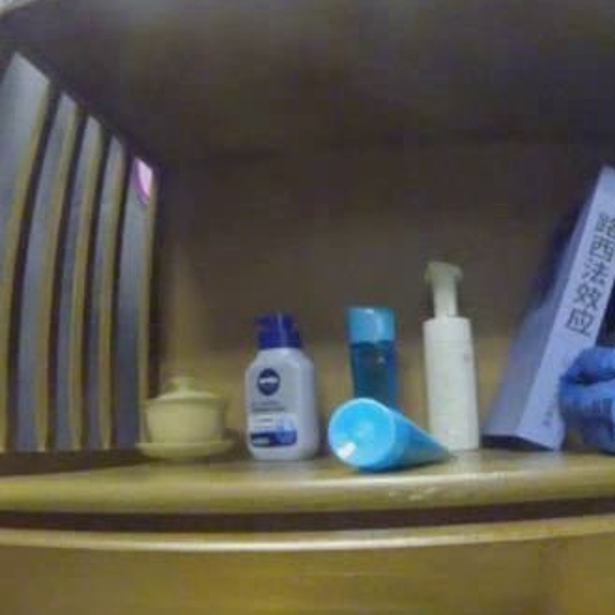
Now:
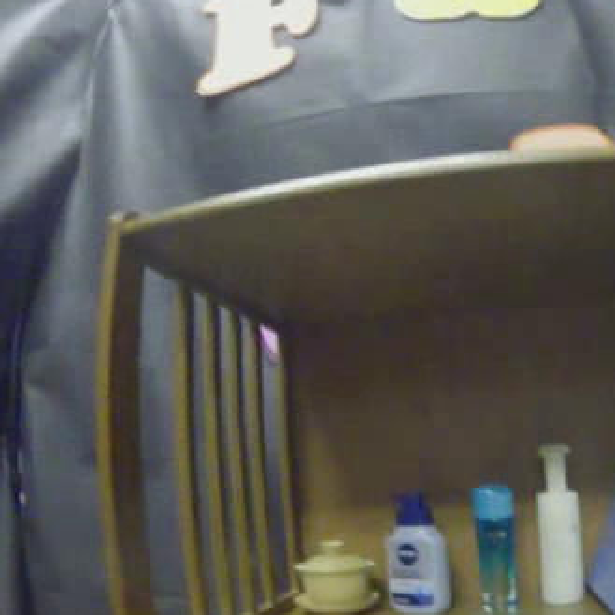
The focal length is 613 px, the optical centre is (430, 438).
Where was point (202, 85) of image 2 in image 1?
out of view
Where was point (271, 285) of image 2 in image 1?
[146, 87]
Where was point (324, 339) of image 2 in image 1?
[202, 175]
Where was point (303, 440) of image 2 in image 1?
[167, 281]
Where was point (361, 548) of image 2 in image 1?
[219, 388]
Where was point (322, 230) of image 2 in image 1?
[203, 17]
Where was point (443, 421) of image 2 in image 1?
[320, 255]
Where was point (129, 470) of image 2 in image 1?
out of view
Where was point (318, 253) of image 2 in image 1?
[197, 49]
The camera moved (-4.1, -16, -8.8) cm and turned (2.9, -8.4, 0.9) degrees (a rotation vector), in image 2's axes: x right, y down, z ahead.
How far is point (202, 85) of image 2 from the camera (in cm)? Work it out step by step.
In image 1: out of view, so can't triangulate
Depth ≈ 78.3 cm
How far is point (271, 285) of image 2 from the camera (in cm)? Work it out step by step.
In image 1: (146, 87)
Lens distortion: too large to triangulate
Depth ≈ 56.9 cm
